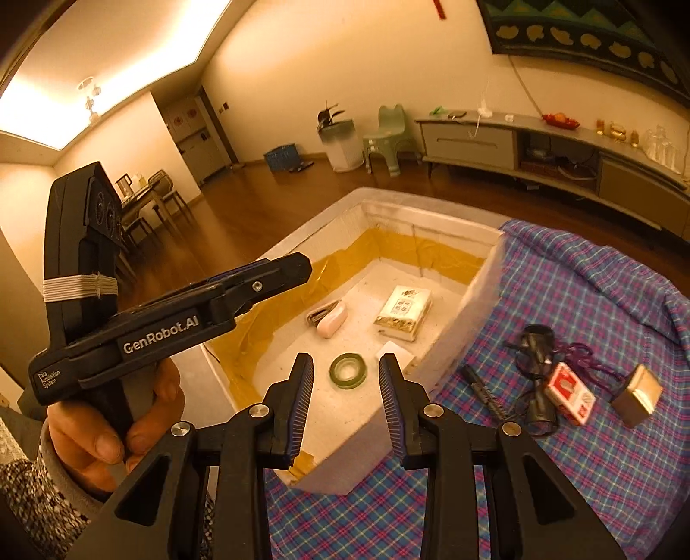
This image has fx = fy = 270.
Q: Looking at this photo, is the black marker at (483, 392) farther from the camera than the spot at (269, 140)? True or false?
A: False.
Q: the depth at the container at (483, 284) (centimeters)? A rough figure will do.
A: 22 cm.
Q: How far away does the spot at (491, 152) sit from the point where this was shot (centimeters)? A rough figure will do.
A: 114 cm.
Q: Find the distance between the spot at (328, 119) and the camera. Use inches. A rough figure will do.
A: 77 in.
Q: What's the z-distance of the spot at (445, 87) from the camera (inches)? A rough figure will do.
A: 50 in.
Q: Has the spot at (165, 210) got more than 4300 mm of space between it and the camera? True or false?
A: False.
